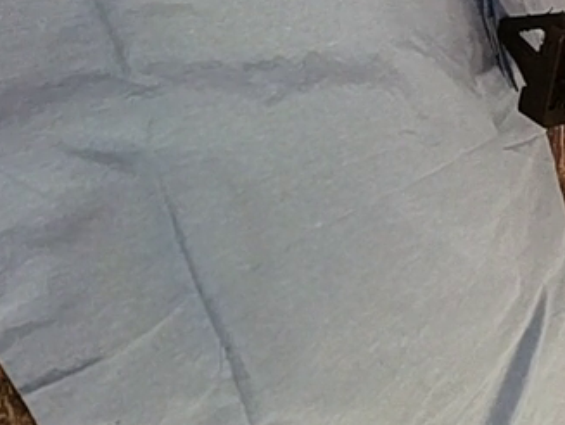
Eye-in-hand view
I want to know how far the light blue shirt at <204, 106> is from the camera. 26.0 centimetres
distance camera the spot at <332, 284> 30.2 centimetres
What is the distance between the camera and the spot at <83, 249>? 22.1 centimetres
How much farther off is the spot at <413, 90> than the spot at <82, 398>? 14.3 centimetres
